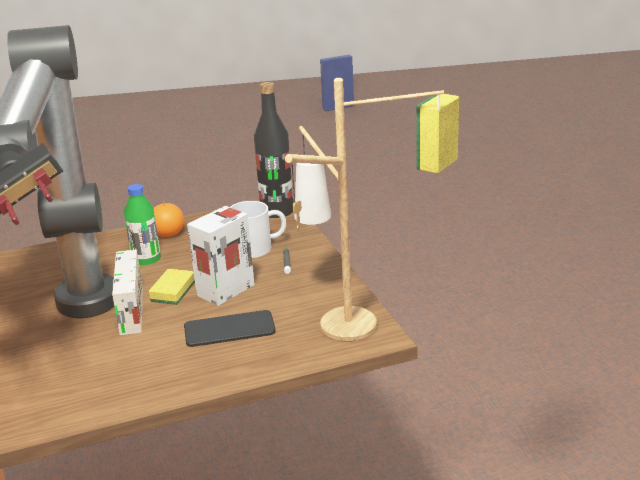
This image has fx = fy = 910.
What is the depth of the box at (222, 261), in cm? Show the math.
Physical size ≈ 17.2 cm
Edges: (216, 210), (228, 299)
Size in pixels = sqrt((228 - 216)^2 + (299 - 210)^2) = 90 px
Distance from the camera = focal length * physical size / size in pixels = 910 * 17.2 / 90 = 173.9 cm
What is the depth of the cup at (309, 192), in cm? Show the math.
Physical size ≈ 5.7 cm
Edges: (295, 195), (327, 190)
Size in pixels = sqrt((327 - 295)^2 + (195 - 190)^2) = 32 px
Distance from the camera = focal length * physical size / size in pixels = 910 * 5.7 / 32 = 162.1 cm
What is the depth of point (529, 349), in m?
2.684
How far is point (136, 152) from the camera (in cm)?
422.6
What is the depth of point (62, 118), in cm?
158.8
